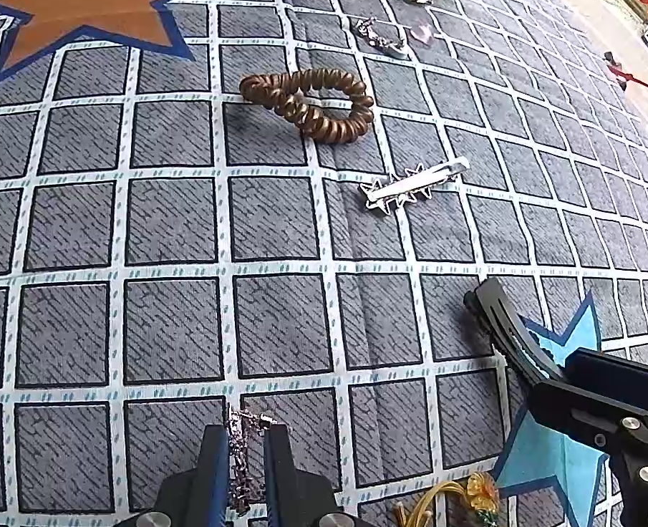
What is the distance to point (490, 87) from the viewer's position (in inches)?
10.46

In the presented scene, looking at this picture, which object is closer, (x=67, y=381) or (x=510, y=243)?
(x=67, y=381)

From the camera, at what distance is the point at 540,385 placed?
156 millimetres

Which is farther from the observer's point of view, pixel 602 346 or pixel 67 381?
pixel 602 346

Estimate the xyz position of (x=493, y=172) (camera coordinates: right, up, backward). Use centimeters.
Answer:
(9.6, 5.2, -23.2)

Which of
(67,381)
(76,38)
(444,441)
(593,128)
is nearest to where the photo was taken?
(67,381)

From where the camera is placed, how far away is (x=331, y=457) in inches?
5.71

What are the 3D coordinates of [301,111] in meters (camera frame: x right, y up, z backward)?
(-0.007, 0.064, -0.178)

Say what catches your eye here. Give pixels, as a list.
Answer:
- silver chain (243, 470)

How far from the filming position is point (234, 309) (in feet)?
0.508

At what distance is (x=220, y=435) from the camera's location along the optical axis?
10.5 cm

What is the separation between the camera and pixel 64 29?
0.182 metres

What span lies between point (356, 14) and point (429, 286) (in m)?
0.185

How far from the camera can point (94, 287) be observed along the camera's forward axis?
0.141 metres

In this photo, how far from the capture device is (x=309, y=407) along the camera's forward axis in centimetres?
15.0

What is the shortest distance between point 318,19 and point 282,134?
0.103 meters

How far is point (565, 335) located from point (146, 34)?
0.265 meters

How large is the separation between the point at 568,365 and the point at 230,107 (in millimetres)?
193
